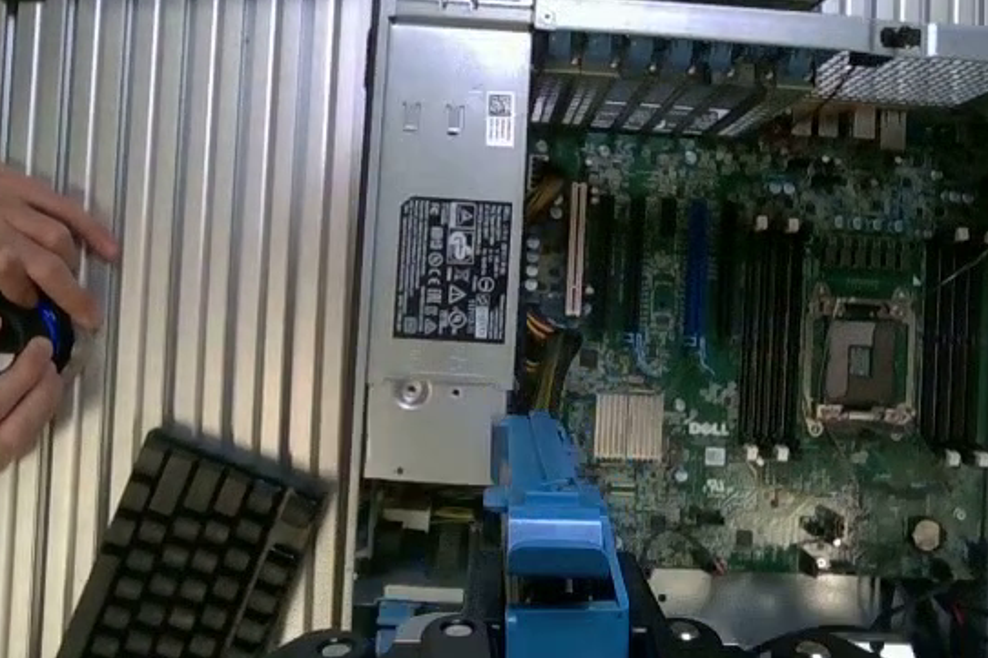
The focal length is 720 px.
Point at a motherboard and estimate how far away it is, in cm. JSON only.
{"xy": [773, 343], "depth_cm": 48.0}
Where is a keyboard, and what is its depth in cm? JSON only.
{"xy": [168, 598], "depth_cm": 44.8}
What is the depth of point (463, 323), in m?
0.33
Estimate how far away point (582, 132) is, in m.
0.48
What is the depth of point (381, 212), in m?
0.33
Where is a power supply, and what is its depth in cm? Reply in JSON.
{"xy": [445, 270], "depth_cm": 32.7}
